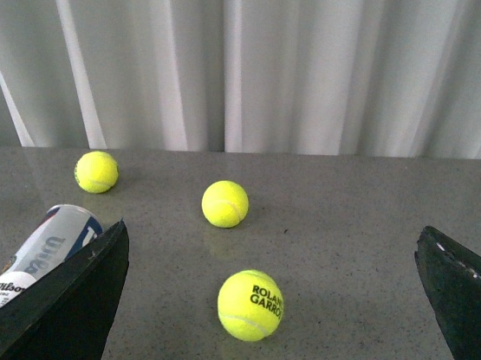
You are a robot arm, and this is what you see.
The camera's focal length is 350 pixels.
- end effector to the can at (68,228) axial: 9 inches.
- the can at (68,228) lateral offset from jaws: Left by 8 inches.
